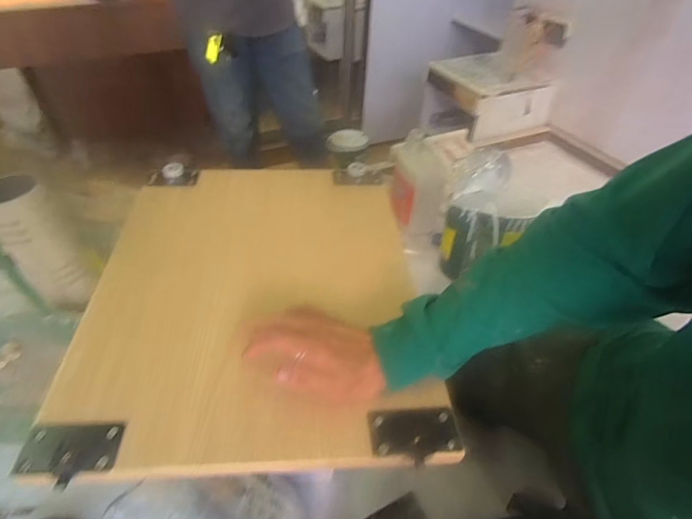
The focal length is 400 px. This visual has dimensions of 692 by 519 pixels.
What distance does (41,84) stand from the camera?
2031 mm

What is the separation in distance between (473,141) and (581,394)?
1.167 m

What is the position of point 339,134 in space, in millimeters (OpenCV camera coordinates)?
(-34, -564, 1881)

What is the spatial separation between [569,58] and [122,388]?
1666 millimetres

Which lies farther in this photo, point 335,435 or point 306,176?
point 306,176

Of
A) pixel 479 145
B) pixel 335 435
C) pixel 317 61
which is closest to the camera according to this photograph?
pixel 335 435

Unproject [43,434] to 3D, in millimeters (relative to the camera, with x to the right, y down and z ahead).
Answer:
(-276, 160, 335)

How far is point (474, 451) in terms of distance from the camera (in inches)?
27.46

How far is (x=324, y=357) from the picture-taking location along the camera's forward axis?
361 mm

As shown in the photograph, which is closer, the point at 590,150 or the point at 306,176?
the point at 306,176

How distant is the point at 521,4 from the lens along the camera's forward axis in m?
1.508

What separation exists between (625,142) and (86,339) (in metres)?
1.647

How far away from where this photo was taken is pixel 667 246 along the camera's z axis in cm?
30.4

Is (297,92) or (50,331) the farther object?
(297,92)

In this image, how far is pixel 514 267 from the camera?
1.211 feet

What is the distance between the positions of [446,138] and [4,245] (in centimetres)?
123.9

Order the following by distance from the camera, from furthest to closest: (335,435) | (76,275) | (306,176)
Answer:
1. (76,275)
2. (306,176)
3. (335,435)

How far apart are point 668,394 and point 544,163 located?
4.192 feet

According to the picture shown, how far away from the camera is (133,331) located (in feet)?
1.395

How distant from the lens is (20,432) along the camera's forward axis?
65.8 centimetres

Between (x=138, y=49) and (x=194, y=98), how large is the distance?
0.498m

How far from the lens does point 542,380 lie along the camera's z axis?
1.830ft

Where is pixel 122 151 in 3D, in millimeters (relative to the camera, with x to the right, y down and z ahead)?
(-1134, -536, 2001)
